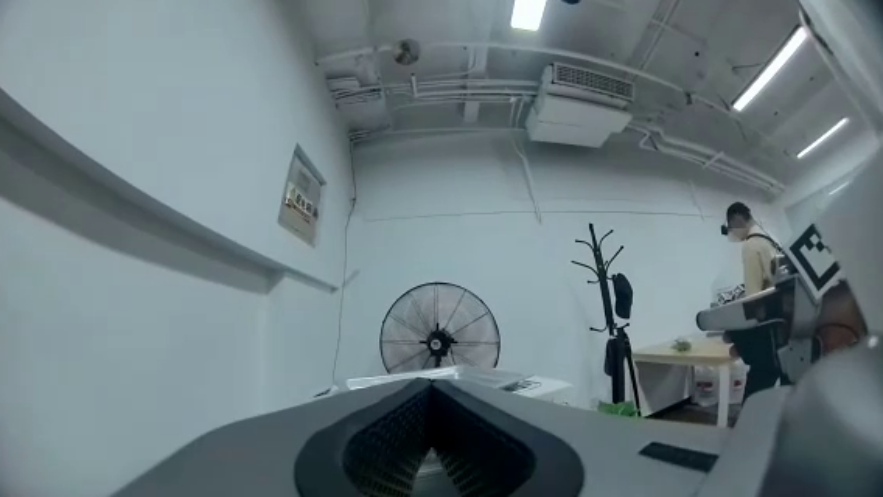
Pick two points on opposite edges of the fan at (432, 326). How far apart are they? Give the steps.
Actual span ~ 74.7 cm
Endpoints: (382, 330), (495, 323)
Span in the image = sqrt((495 - 382)**2 + (330 - 323)**2) = 113 px
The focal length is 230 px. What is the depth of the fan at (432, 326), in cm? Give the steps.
Distance = focal length * actual span / span in the image = 230 * 74.7 / 113 = 152.0 cm
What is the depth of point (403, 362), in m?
1.472
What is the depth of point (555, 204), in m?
2.170
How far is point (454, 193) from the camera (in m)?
2.228
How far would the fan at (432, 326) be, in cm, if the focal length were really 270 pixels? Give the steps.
Distance = focal length * actual span / span in the image = 270 * 74.7 / 113 = 178.5 cm
